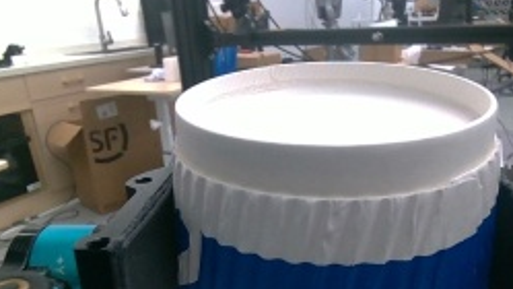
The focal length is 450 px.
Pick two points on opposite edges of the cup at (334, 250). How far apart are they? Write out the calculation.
Actual size ≈ 5.7 cm
Opposite edges: (182, 250), (489, 250)
Size in pixels = 489 - 182 = 307 px
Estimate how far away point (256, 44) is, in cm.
126.9
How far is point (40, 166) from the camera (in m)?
2.60
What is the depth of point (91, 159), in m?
2.48
